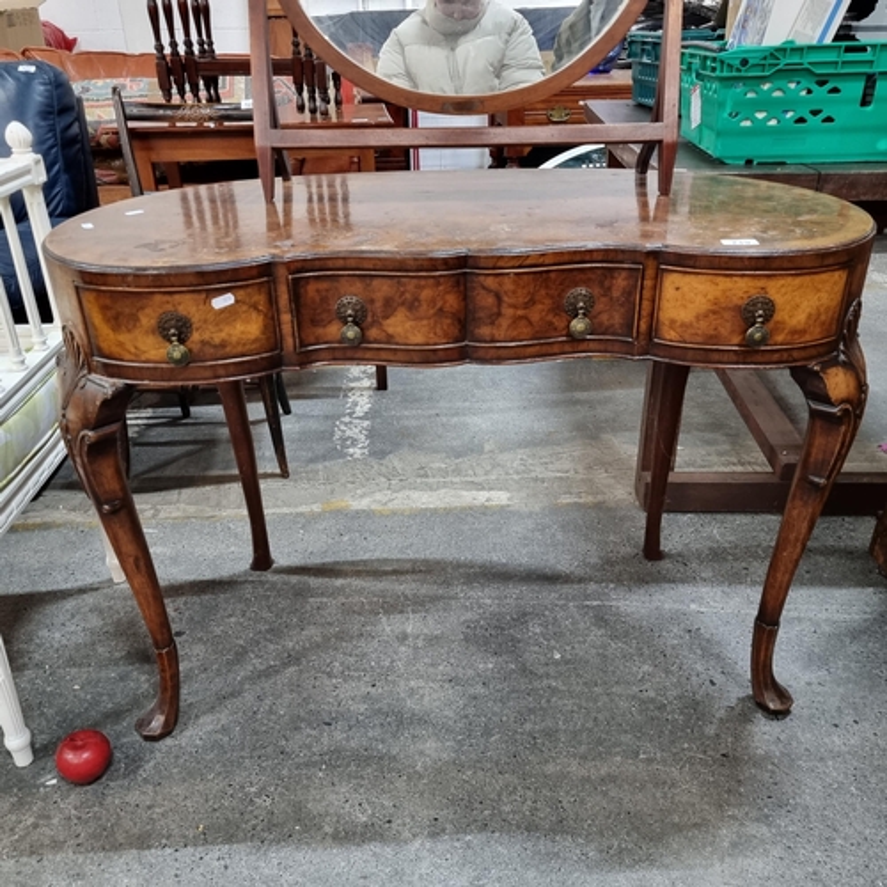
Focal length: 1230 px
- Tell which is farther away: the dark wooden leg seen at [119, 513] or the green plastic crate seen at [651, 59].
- The green plastic crate
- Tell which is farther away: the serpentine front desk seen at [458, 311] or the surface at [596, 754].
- The surface at [596, 754]
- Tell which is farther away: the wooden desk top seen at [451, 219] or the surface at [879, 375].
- The surface at [879, 375]
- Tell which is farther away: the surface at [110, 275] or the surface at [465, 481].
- The surface at [465, 481]
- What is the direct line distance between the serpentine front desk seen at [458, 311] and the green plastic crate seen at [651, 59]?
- 1.28 metres
